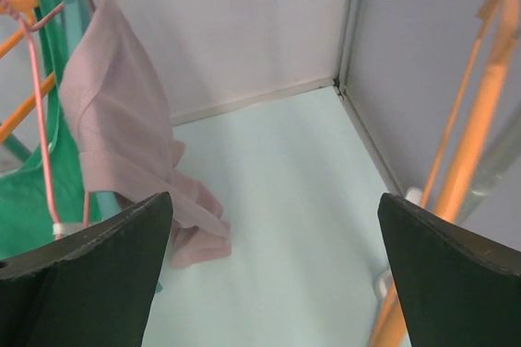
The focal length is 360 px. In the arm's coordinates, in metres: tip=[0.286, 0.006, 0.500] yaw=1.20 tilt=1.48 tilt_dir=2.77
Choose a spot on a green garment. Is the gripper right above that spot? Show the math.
Green garment: at (13, 216)
Going straight down, the gripper lands at: (294, 344)
Offset right in the image ≈ -0.266 m
Offset up in the image ≈ 0.077 m
Image right, in the arm's axes = (cos(yaw), sin(yaw)) = (cos(1.20), sin(1.20)) = (0.362, 0.932)
Image up, in the arm's axes = (-sin(yaw), cos(yaw)) = (-0.932, 0.362)
Move = offset right × image right + offset up × image up = -0.266 × (0.362, 0.932) + 0.077 × (-0.932, 0.362) = (-0.168, -0.220) m
Goal = tip + move = (0.286, 0.006) + (-0.168, -0.220) = (0.118, -0.214) m
Distance to move = √((-0.168)² + (-0.220)²) = 0.277 m
Lined up (within 0.02 m)? 0.277 ≥ 0.02, so no
